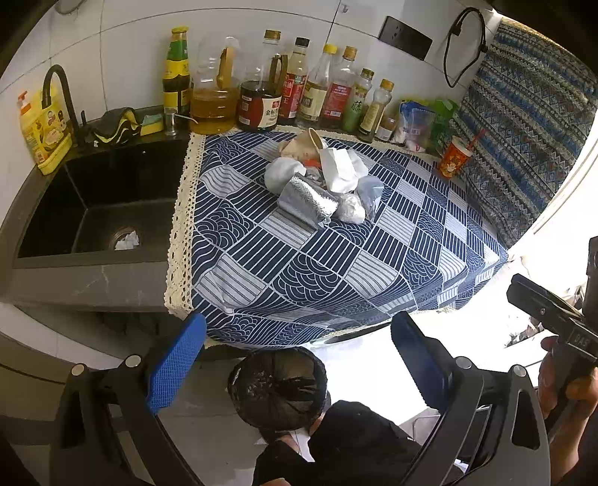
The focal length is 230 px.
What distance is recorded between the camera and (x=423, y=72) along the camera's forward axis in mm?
477

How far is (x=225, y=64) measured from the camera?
331mm

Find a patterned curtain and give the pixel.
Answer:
(523,142)

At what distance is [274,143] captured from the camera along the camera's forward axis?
48.8cm

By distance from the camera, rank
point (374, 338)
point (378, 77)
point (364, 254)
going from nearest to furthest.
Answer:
point (364, 254) < point (378, 77) < point (374, 338)

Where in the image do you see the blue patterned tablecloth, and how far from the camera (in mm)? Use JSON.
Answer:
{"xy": [336, 262], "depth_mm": 341}

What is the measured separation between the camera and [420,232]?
432 mm

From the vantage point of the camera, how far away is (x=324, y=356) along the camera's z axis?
1063mm

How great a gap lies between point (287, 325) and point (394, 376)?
101.3cm

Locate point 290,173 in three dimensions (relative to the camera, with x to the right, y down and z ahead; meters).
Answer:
(-0.016, -0.120, 0.350)

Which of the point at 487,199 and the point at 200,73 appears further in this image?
the point at 487,199

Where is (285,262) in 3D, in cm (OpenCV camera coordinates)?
(-2.0, 1.8, 32.0)

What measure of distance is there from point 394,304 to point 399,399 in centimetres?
97.8

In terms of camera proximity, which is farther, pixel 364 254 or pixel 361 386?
pixel 361 386

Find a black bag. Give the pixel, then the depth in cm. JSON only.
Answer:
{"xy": [279, 389], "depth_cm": 61.4}

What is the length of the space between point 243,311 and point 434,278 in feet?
1.128

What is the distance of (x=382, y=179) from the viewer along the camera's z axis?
502 millimetres

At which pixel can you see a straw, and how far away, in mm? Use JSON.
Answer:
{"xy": [477, 137], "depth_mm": 535}

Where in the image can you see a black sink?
(93, 209)

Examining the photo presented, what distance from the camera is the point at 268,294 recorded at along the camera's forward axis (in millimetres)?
290

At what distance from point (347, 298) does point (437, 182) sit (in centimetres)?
50.1

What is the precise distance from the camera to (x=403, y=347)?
0.096m

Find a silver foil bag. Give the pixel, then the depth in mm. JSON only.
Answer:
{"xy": [306, 204], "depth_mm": 330}
